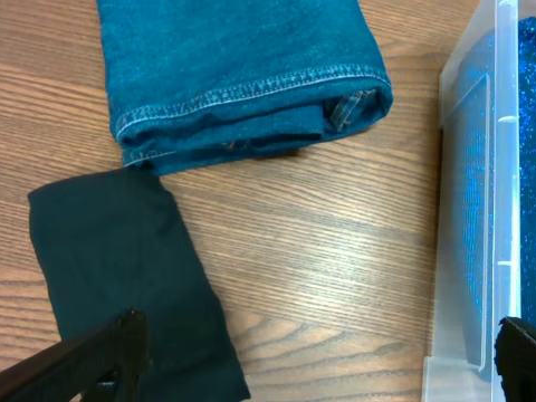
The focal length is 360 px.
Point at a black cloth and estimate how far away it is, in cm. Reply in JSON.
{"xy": [120, 262], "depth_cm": 25.1}
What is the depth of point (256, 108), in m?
0.26
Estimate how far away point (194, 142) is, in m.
0.26
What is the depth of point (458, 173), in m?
0.28
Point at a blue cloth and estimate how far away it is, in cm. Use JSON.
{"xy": [246, 78], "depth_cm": 25.6}
